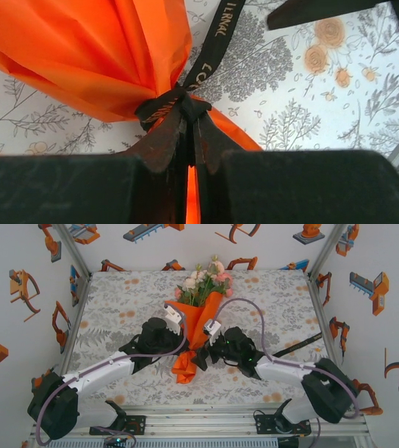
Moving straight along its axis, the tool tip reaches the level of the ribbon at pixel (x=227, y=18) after 0.14 m.
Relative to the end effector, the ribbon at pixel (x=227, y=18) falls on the right.
